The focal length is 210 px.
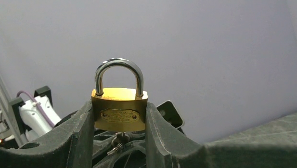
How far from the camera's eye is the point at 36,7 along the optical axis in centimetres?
65.6

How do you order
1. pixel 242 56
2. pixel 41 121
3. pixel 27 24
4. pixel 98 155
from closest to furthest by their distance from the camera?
pixel 98 155
pixel 41 121
pixel 27 24
pixel 242 56

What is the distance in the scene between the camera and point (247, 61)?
0.758 meters

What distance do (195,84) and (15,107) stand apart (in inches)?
21.97

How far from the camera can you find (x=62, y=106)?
718 millimetres

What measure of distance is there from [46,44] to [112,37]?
228mm

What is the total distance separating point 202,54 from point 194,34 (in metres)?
0.073

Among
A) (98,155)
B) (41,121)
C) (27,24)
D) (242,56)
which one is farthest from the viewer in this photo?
(242,56)

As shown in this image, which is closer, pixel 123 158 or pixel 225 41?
pixel 123 158

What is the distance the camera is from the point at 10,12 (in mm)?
650

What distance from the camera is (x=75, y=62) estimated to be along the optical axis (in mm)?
697

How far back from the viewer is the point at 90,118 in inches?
4.41

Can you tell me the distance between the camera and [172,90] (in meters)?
0.747

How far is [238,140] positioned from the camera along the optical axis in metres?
0.732

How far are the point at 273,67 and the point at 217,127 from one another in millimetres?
286

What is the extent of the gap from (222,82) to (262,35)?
0.207 m

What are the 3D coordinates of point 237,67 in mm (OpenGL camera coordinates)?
(307, 58, -757)

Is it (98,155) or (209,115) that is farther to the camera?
(209,115)

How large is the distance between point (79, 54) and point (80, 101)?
0.163 m

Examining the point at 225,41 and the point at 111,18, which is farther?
the point at 225,41

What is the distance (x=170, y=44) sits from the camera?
719 millimetres

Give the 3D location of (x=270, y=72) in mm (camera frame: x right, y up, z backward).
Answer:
(427, 43, -773)

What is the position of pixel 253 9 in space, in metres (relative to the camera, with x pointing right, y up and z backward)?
(0.353, 0.253, -0.729)
